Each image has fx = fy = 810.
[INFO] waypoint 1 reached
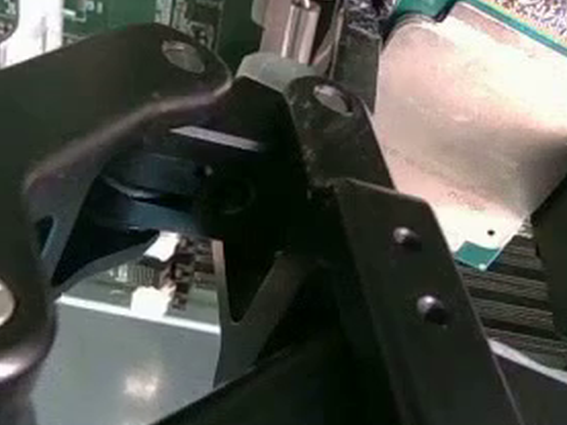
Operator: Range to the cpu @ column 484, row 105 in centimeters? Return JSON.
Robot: {"result_cm": 13.9}
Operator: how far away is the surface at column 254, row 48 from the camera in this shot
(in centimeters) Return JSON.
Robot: {"result_cm": 19.1}
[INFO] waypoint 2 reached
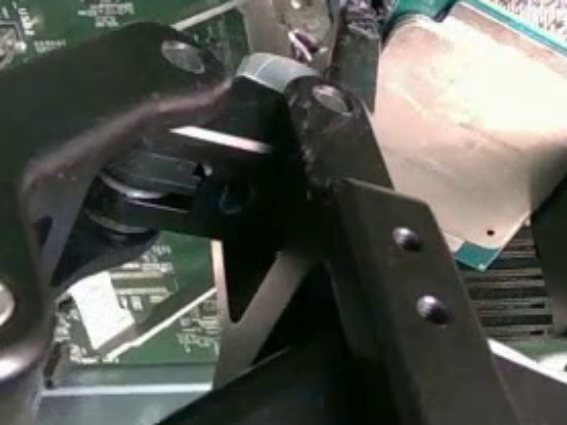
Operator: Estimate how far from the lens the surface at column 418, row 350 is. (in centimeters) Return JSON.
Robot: {"result_cm": 7.3}
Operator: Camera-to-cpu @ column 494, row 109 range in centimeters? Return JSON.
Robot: {"result_cm": 13.9}
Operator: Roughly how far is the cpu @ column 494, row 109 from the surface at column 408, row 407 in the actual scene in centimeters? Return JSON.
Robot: {"result_cm": 8.4}
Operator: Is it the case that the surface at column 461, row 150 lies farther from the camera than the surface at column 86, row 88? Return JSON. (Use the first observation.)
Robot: {"result": true}
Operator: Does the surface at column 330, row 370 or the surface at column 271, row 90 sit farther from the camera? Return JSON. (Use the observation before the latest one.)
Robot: {"result": "surface at column 271, row 90"}
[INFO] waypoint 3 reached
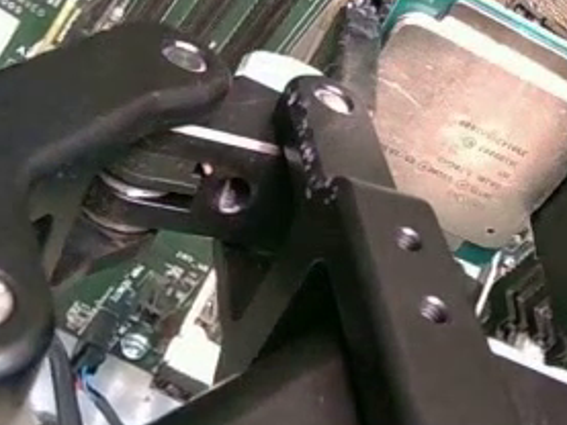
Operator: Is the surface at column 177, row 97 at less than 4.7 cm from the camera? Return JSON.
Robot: {"result": false}
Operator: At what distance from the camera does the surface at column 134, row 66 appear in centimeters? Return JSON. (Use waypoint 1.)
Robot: {"result_cm": 10.2}
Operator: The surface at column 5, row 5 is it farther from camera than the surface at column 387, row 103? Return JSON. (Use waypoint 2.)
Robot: {"result": true}
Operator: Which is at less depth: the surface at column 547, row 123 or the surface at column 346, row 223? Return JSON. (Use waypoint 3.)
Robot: {"result": "surface at column 346, row 223"}
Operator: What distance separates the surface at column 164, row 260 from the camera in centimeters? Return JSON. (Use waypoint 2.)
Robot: {"result_cm": 22.6}
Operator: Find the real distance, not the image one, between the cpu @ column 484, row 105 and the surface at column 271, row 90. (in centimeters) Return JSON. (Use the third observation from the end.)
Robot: {"result_cm": 4.1}
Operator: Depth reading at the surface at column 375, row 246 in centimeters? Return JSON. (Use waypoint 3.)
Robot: {"result_cm": 8.4}
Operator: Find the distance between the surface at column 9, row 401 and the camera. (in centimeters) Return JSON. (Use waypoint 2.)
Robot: {"result_cm": 6.7}
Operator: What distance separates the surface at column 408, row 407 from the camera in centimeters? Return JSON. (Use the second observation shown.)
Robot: {"result_cm": 6.8}
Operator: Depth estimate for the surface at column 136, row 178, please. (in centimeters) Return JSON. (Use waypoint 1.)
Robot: {"result_cm": 10.9}
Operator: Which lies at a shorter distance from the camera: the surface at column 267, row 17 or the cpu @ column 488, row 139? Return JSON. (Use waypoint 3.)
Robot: {"result": "cpu @ column 488, row 139"}
